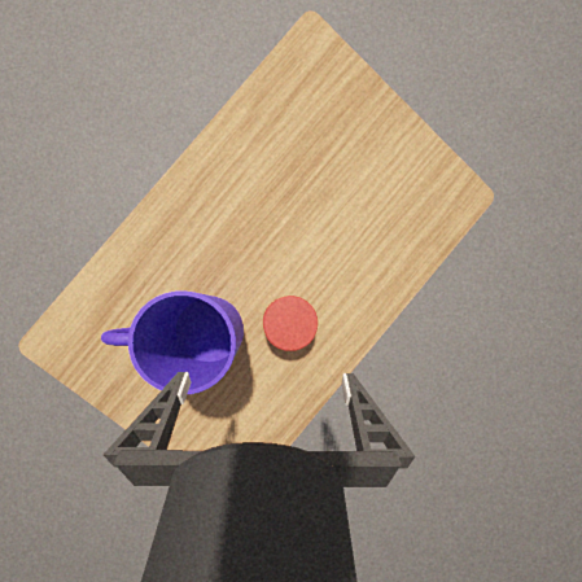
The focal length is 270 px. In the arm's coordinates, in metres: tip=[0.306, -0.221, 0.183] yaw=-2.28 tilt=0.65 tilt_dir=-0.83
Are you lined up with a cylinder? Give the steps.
Cylinder: pixel (289, 323)
Where the gripper would land if it went straight down: (263, 343)
Gap right in the image ≈ 0.025 m
Gap up in the image ≈ 0.024 m
Image right, in the arm's axes = (cos(yaw), sin(yaw)) = (cos(-2.28), sin(-2.28)) = (-0.651, -0.759)
Image up, in the arm's axes = (-sin(yaw), cos(yaw)) = (0.759, -0.651)
Move = gap right * image right + gap up * image up = 0.025 * (-0.651, -0.759) + 0.024 * (0.759, -0.651) = (0.002, -0.035) m
Goal = tip + move = (0.306, -0.221) + (0.002, -0.035) = (0.308, -0.256) m
Distance to move = sqrt(0.002^2 + (-0.035)^2) = 0.035 m
Lined up (within 0.02 m)? 0.035 >= 0.02, so no
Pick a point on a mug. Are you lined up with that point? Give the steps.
Mug: pixel (182, 338)
Where the gripper would land if it went straight down: (263, 343)
Gap right in the image ≈ -0.084 m
Gap up in the image ≈ 0.006 m
Image right, in the arm's axes = (cos(yaw), sin(yaw)) = (cos(-2.28), sin(-2.28)) = (-0.651, -0.759)
Image up, in the arm's axes = (-sin(yaw), cos(yaw)) = (0.759, -0.651)
Move = gap right * image right + gap up * image up = -0.084 * (-0.651, -0.759) + 0.006 * (0.759, -0.651) = (0.059, 0.060) m
Goal = tip + move = (0.306, -0.221) + (0.059, 0.060) = (0.365, -0.161) m
Distance to move = sqrt(0.059^2 + 0.060^2) = 0.084 m
Lined up (within 0.02 m)? 0.084 >= 0.02, so no
